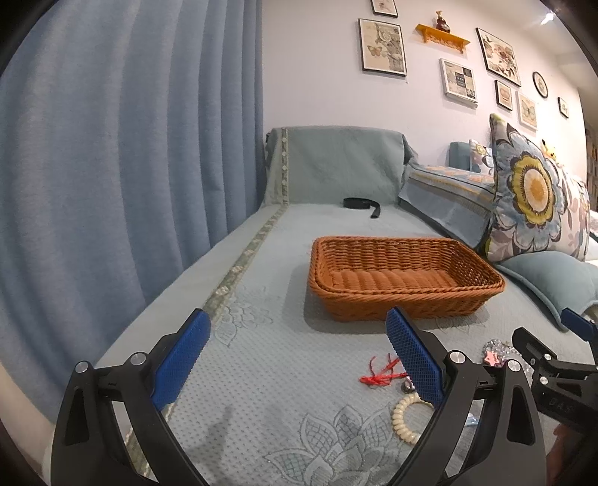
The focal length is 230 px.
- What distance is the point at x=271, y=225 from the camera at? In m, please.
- The depth is 0.784 m.
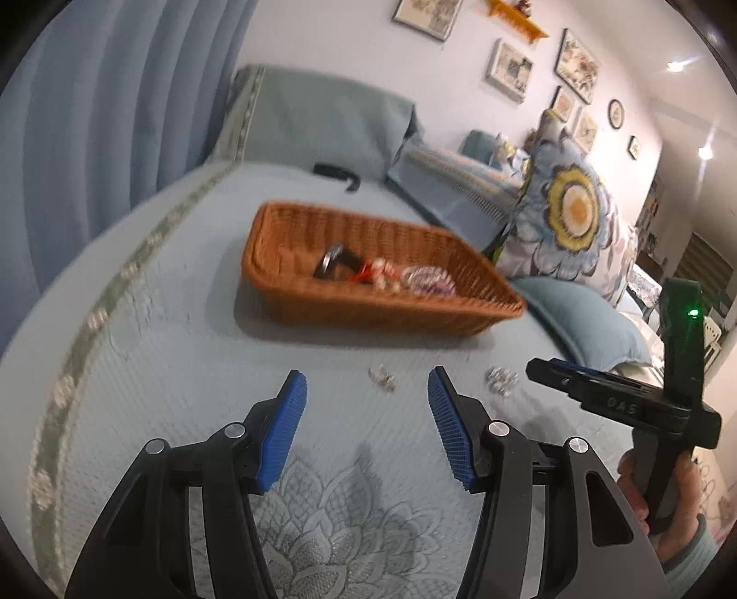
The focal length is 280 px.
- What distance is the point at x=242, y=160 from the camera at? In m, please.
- The depth is 0.935 m.
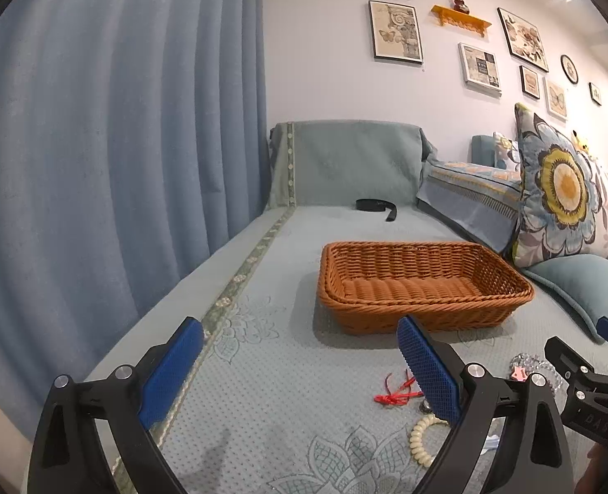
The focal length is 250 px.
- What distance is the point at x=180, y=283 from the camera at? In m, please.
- The depth is 0.476 m.
